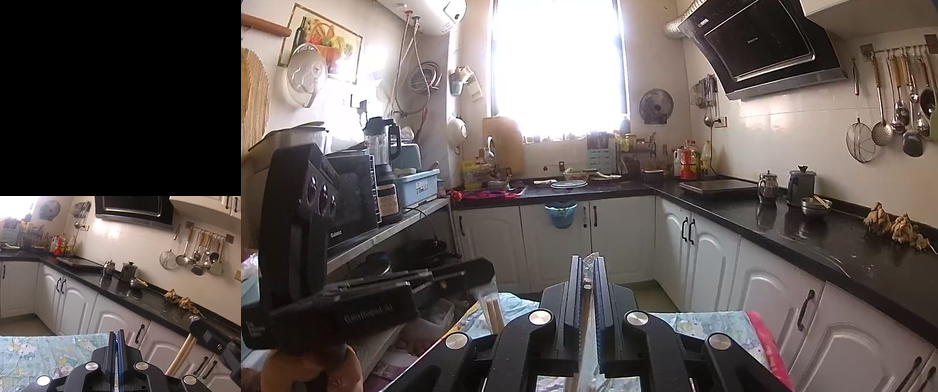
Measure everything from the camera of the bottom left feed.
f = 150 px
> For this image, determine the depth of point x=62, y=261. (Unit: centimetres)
130.1 cm.
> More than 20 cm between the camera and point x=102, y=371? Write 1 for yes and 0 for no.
0
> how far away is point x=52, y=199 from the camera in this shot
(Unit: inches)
63.8 in.
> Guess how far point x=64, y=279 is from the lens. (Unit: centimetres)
118.1 cm.
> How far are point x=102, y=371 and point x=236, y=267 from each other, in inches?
51.7 in.
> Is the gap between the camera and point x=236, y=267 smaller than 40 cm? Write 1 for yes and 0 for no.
0
